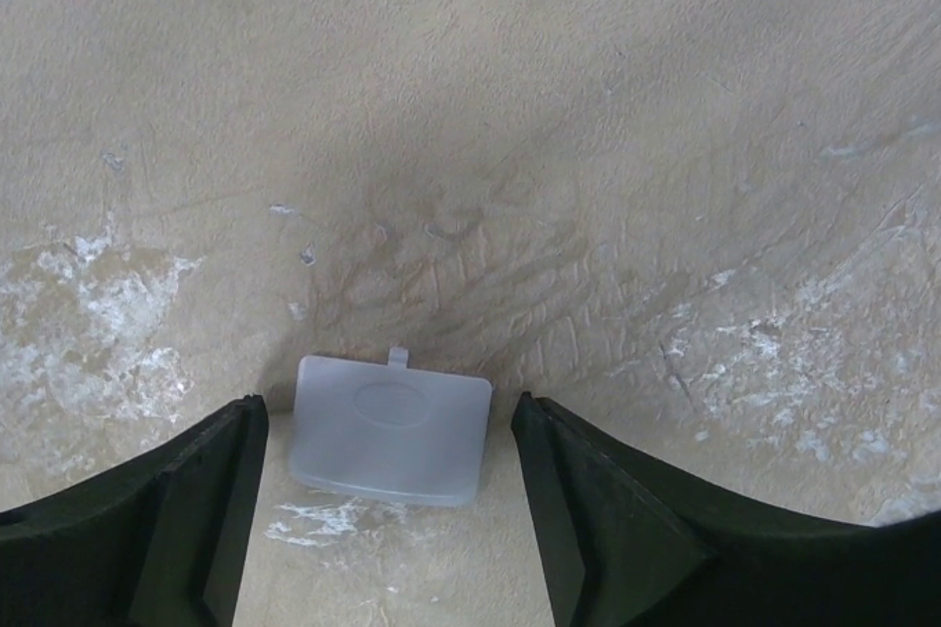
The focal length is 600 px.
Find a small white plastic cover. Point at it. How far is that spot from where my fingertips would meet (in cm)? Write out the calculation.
Where the fingertips would meet: pixel (391, 410), depth ≈ 14.8 cm
Small white plastic cover: pixel (390, 419), depth ≈ 14.9 cm
Forward = object depth - fingertip depth = 14.9 - 14.8 = 0.1 cm
Right of the fingertips ≈ 0.0 cm
Down from the fingertips ≈ 0.2 cm
Straight-line distance = √(forward² + right² + down²) = √(0.1² + 0.0² + 0.2²) = 0.2 cm
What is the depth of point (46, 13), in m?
0.144
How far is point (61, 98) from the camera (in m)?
0.148
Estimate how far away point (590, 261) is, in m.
0.147
